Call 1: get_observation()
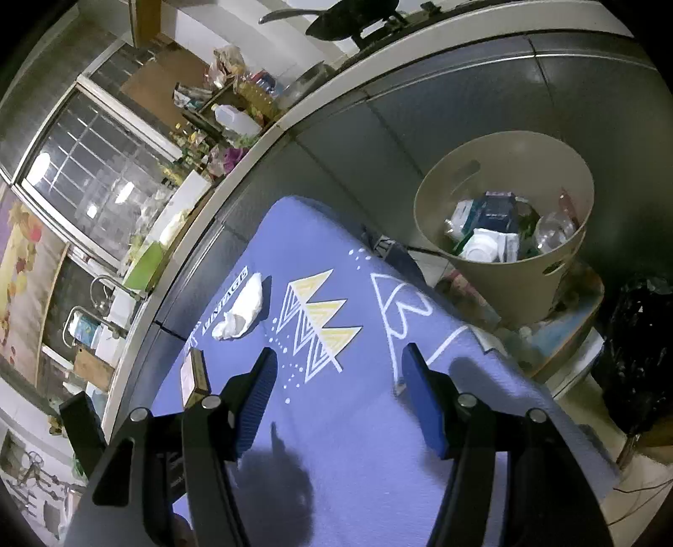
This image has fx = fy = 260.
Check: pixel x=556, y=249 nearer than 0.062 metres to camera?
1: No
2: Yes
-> 1
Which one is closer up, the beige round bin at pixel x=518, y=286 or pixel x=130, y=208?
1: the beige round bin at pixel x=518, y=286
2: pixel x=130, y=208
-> 1
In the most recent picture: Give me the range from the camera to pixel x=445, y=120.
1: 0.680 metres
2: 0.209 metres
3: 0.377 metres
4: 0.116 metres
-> 3
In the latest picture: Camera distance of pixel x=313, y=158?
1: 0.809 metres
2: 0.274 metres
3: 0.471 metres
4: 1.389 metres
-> 1
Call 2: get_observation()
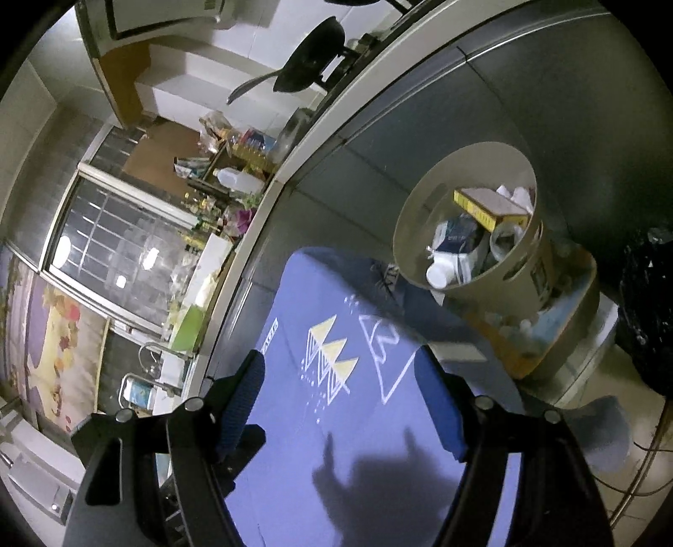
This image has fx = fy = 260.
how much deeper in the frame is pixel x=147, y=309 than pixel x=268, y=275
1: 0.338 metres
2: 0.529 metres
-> 1
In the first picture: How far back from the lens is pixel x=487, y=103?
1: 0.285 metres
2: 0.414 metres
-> 1
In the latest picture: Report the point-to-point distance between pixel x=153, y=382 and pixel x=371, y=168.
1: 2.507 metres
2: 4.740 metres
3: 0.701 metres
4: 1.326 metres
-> 4
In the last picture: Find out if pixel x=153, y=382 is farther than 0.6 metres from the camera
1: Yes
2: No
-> 1
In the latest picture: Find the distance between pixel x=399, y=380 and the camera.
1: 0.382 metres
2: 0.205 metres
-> 2
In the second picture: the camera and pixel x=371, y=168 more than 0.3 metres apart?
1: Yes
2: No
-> 1
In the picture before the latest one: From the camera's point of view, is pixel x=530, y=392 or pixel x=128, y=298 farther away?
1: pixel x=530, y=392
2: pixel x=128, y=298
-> 2
